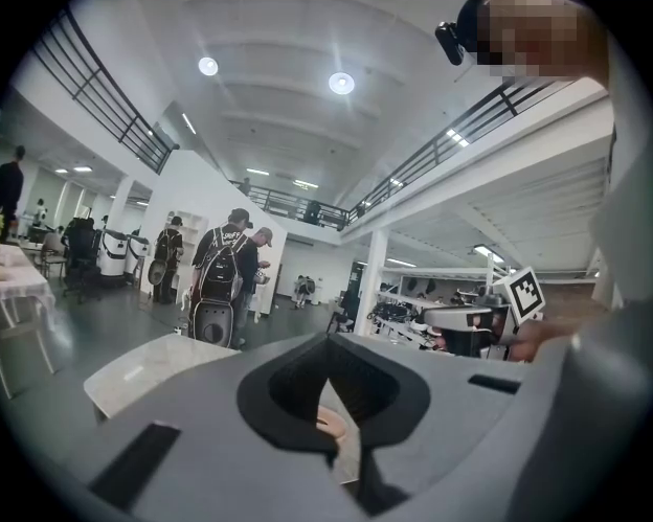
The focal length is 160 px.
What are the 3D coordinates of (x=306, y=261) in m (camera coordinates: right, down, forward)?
(-0.680, 0.000, 5.208)

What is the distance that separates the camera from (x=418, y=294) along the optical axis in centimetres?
260.1

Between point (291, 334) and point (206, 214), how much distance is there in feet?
10.387

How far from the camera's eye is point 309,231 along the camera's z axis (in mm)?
5073

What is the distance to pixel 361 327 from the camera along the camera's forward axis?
2910 millimetres

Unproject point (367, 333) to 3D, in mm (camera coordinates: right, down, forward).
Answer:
(815, 1434, 2912)

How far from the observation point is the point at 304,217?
5.361 meters

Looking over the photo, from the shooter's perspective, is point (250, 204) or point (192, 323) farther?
point (250, 204)

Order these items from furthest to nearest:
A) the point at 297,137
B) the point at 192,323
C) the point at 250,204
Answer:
the point at 297,137, the point at 250,204, the point at 192,323

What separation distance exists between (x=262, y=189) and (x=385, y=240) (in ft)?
15.102

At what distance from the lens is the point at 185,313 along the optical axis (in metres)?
2.220

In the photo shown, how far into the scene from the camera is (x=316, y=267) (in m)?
5.222

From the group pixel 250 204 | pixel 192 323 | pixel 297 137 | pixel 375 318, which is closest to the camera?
pixel 192 323

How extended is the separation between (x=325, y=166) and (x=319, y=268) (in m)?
4.272

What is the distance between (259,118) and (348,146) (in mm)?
3295

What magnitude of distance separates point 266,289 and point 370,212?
294.6 cm

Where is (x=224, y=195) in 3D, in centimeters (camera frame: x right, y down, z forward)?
(-234.7, -150.9, 309.6)

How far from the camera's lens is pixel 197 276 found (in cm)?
119.1

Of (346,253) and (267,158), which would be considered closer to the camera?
(346,253)

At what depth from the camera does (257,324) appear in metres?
2.926

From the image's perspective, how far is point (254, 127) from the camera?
4.320 meters

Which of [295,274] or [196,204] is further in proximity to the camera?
[295,274]

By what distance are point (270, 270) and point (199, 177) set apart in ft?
9.404
